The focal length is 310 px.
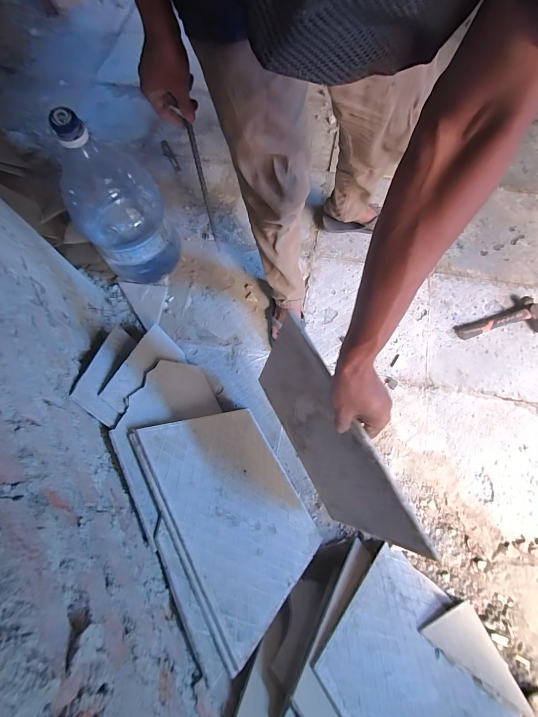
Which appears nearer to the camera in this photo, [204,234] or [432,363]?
[432,363]

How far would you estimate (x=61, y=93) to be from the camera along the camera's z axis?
4.414 feet

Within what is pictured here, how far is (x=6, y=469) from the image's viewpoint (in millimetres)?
315

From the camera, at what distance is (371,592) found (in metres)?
0.63

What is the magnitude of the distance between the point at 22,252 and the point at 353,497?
0.83 meters

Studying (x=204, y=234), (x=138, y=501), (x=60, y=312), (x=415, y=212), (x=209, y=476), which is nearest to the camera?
(x=415, y=212)

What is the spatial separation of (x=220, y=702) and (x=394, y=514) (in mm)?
349

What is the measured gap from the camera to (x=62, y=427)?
453mm

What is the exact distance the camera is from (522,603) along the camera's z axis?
0.70m

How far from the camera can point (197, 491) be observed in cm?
57.2

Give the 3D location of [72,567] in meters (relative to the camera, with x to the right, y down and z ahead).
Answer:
(-0.206, 0.220, 0.320)

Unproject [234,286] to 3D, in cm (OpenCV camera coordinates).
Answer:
(-11.9, -24.6, 104.4)

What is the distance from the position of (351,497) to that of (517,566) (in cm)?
52.0

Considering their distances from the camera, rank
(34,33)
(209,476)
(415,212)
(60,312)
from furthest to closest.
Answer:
1. (34,33)
2. (60,312)
3. (209,476)
4. (415,212)

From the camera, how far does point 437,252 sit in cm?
29.2

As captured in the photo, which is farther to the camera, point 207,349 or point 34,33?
point 34,33

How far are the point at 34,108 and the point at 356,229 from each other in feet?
4.88

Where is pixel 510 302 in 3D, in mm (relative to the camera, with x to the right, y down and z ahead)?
(751, -173, 951)

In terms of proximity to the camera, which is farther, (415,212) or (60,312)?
(60,312)

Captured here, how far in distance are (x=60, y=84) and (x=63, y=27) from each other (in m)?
0.38

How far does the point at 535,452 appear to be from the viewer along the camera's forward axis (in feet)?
2.62

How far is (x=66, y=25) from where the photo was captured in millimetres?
1453

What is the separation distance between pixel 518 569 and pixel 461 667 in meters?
0.26
